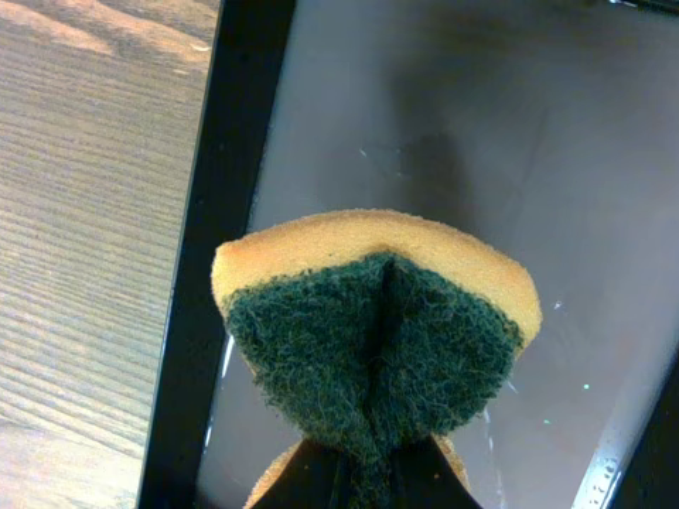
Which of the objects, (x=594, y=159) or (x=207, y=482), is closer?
(x=594, y=159)

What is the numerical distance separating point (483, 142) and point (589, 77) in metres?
0.04

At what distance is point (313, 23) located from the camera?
168 millimetres

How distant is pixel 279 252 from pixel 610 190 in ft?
0.45

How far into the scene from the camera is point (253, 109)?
0.542 ft

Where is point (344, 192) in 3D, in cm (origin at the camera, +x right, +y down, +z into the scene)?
(0.2, -2.4, 17.8)

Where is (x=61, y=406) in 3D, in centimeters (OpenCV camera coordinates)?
(-13.2, 7.3, 22.7)

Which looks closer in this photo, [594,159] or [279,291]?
[279,291]

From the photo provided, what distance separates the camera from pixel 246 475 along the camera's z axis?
0.694 feet

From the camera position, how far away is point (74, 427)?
228mm

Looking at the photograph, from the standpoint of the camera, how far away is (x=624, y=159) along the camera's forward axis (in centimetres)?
15.6

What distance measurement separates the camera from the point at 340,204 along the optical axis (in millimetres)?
179

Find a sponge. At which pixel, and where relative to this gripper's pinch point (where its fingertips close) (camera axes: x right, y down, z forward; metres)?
[381,340], offset (0.002, -0.019, -0.017)

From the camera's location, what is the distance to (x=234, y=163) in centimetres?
16.4

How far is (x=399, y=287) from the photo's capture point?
75mm

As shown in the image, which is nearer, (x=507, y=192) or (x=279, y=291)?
(x=279, y=291)

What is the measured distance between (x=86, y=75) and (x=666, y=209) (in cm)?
22.9

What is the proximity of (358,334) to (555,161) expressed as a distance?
12.2cm
